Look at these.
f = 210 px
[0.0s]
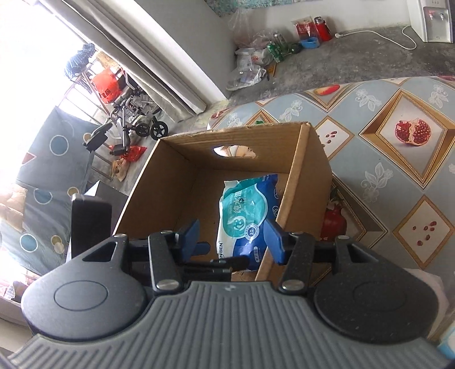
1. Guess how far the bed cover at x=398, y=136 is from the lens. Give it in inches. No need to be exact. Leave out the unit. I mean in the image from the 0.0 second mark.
10
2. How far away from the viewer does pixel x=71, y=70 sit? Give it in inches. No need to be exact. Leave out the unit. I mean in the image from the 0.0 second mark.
56
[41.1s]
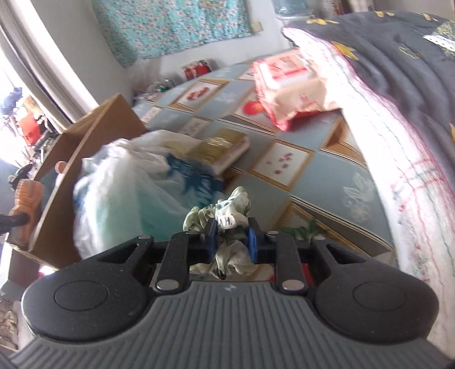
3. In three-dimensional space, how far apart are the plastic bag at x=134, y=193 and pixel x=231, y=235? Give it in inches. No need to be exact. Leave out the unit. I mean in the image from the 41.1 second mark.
5
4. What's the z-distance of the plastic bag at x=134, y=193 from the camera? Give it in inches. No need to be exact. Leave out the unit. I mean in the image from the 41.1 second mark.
8
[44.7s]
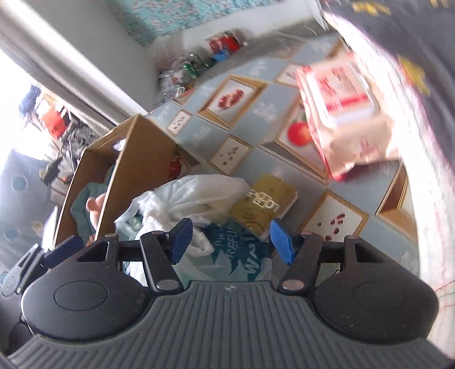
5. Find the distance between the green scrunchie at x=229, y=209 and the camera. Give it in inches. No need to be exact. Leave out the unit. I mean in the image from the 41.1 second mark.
5
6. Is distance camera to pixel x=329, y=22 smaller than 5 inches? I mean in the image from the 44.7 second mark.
no
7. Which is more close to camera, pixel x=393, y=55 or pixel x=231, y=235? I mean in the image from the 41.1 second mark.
pixel x=231, y=235
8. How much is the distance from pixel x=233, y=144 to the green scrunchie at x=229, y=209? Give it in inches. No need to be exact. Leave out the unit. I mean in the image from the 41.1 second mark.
7
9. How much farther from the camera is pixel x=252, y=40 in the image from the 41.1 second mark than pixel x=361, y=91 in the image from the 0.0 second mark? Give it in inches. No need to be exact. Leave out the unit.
49
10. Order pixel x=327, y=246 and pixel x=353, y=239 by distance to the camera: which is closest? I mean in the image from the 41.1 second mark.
pixel x=327, y=246
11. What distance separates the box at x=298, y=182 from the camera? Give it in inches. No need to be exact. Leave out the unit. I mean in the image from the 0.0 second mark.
8
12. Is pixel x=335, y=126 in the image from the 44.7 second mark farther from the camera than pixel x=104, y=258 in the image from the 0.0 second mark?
yes
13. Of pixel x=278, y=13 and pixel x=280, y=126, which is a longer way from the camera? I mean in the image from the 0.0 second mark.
pixel x=278, y=13
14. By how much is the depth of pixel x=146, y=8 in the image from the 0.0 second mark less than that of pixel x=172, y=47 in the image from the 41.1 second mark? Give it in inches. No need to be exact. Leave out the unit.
26
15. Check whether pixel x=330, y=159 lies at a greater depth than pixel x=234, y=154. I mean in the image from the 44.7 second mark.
no
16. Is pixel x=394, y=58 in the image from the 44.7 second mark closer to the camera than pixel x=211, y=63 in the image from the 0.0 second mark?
yes
